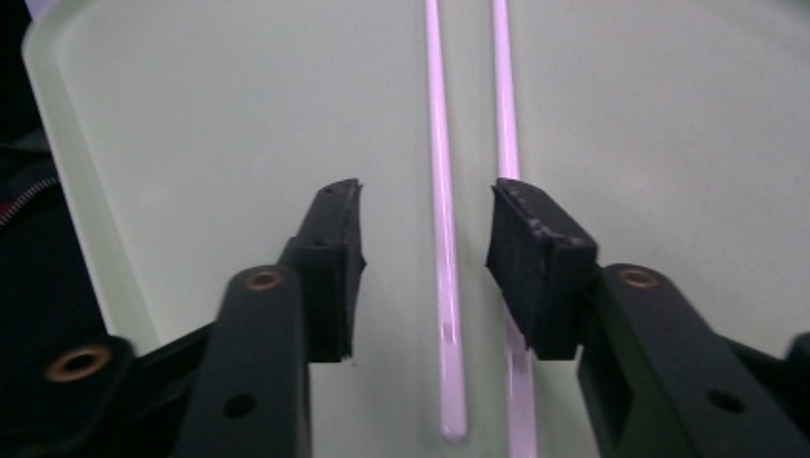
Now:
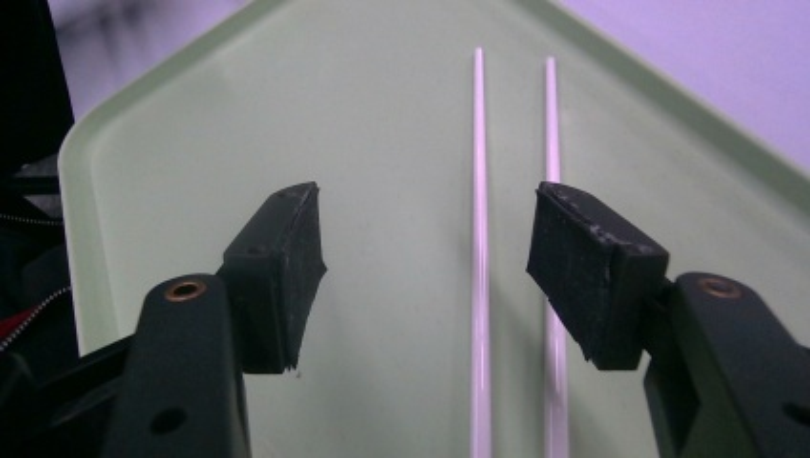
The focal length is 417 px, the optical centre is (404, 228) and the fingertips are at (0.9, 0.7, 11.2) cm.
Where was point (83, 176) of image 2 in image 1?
[53, 76]
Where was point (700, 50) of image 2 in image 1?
out of view
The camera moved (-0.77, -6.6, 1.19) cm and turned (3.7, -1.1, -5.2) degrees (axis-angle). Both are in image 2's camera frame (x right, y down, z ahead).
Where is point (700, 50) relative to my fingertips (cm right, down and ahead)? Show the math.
Same point in image 1: out of view, so can't triangulate
Depth: about 17.6 cm
Right of the camera: about 12.7 cm
Down from the camera: about -7.6 cm
From the fingertips = (right, down, depth) - fingertips = (12.7, -7.6, 17.6) - (0.9, 0.7, 11.2) = (11.8, -8.3, 6.4) cm
Between the fingers? no
